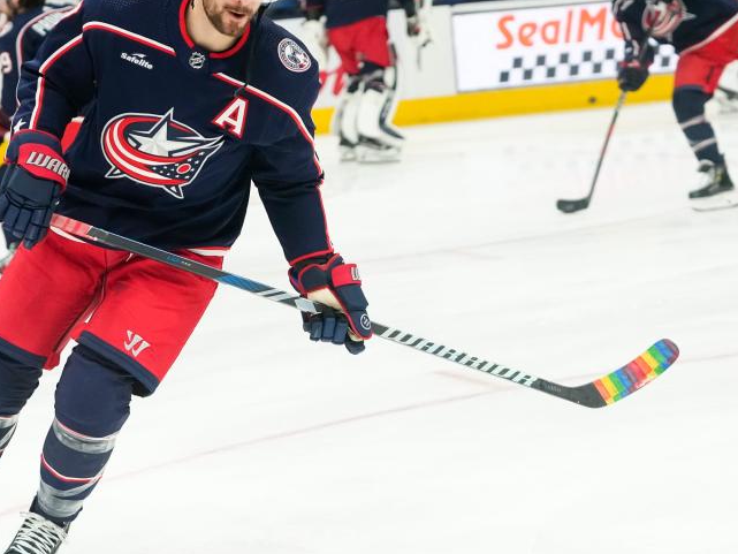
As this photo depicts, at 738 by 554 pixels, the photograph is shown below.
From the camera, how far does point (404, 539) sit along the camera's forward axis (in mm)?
5304

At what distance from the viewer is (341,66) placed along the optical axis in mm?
18077

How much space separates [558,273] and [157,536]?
487 cm

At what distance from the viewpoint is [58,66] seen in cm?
490

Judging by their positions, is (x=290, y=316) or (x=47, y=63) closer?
(x=47, y=63)

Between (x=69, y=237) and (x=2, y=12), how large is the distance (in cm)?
534

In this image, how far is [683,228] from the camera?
11.5 metres

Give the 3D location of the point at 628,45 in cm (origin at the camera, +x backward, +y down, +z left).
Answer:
(-1262, -94, -105)

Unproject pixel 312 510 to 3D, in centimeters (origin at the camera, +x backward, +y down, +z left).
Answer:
(-564, 42, 10)

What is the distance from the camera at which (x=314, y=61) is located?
195 inches

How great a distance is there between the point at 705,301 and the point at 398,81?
998 cm

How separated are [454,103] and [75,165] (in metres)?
14.5

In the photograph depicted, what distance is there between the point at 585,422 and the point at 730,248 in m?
4.05

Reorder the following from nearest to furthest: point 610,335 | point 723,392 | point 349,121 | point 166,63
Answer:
point 166,63 → point 723,392 → point 610,335 → point 349,121

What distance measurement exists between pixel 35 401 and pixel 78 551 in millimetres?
2284

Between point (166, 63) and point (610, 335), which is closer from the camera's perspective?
point (166, 63)

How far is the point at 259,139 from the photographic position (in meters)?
4.86

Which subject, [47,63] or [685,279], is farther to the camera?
[685,279]

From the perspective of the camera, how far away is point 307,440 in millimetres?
6601

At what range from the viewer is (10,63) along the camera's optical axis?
1013cm

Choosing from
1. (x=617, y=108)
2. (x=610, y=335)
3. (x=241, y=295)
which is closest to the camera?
(x=610, y=335)

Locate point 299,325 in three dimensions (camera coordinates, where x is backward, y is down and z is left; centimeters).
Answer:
(-887, 14, 20)

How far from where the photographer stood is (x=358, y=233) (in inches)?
489
